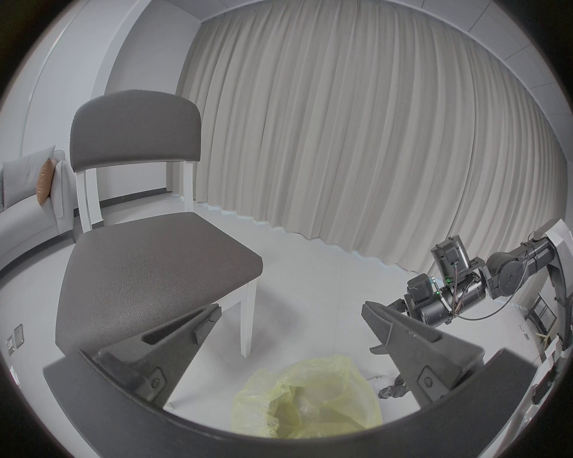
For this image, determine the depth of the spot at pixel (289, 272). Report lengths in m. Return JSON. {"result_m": 0.965}
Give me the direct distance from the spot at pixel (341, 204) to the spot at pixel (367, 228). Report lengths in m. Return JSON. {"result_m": 0.318}
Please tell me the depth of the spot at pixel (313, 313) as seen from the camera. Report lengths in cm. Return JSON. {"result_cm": 70.1}
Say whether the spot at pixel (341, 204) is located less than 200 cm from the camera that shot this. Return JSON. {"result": true}
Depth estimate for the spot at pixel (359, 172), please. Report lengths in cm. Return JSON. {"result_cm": 117.1}
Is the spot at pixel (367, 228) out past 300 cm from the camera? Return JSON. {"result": false}
